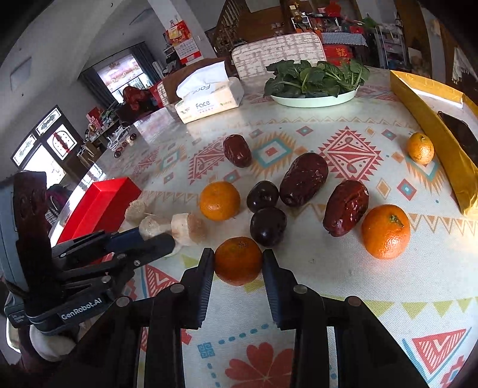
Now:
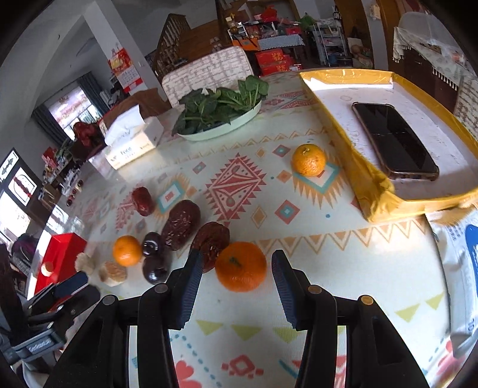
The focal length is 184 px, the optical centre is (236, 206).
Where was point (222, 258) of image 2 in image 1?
[381, 216]
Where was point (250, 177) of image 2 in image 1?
[366, 150]
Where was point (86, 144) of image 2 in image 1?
[135, 109]
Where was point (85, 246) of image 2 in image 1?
[139, 195]
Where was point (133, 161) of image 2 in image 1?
[208, 116]
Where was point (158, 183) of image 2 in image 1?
[251, 138]
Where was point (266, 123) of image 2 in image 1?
[366, 107]
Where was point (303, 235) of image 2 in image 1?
[422, 214]
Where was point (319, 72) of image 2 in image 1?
[406, 74]
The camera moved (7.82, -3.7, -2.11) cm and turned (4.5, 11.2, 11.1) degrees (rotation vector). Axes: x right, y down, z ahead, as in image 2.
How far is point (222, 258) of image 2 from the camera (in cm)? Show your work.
Same point in image 1: (381, 216)
Lens distortion: too large to triangulate
Estimated depth ~ 12.0 cm
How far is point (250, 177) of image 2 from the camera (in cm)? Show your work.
Same point in image 1: (366, 150)
Lens distortion: too large to triangulate
Estimated depth ~ 20.2 cm
